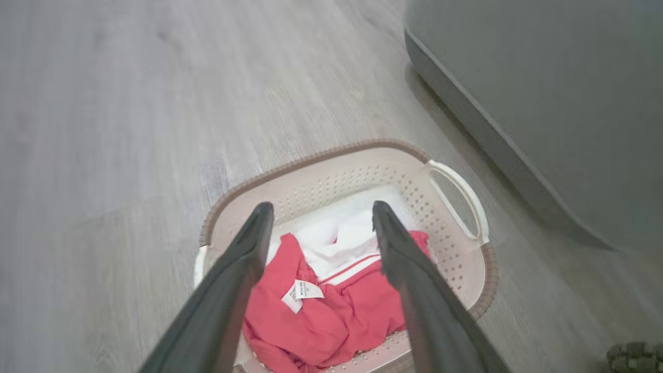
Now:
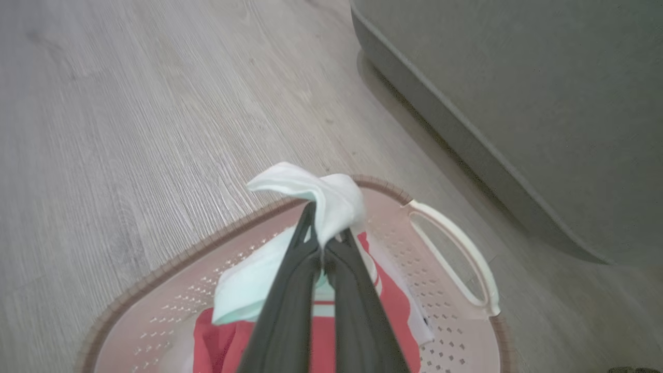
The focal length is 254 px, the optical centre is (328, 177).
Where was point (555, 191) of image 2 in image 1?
[557, 174]
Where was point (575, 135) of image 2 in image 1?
[569, 126]
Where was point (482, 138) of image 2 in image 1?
[500, 131]
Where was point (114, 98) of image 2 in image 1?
[217, 84]
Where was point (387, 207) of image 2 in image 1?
[412, 166]
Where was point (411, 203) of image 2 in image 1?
[430, 161]
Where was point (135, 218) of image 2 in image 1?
[226, 168]
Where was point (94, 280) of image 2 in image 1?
[194, 204]
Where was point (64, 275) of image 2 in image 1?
[174, 199]
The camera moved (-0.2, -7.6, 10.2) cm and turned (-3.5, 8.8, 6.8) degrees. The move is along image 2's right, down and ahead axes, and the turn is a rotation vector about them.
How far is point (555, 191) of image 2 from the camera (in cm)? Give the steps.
Same point in image 1: (557, 174)
Lens distortion: too large to triangulate
Estimated depth ≈ 27.9 cm
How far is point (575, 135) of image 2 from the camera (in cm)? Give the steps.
Same point in image 1: (569, 126)
Lens distortion: too large to triangulate
Estimated depth ≈ 24.1 cm
